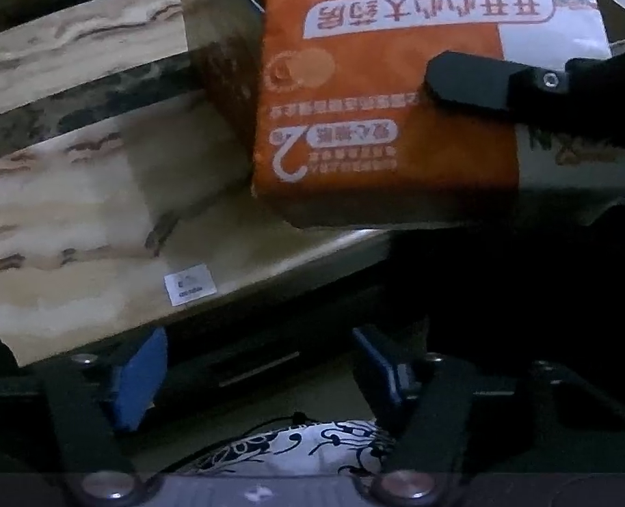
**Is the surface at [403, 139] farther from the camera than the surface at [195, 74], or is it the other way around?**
surface at [195, 74]

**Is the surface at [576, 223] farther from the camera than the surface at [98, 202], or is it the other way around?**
surface at [98, 202]

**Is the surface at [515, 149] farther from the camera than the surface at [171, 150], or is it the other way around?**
surface at [171, 150]

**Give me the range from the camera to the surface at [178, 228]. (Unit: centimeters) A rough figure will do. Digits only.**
52

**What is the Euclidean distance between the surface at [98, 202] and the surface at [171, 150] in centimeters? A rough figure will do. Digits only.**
11

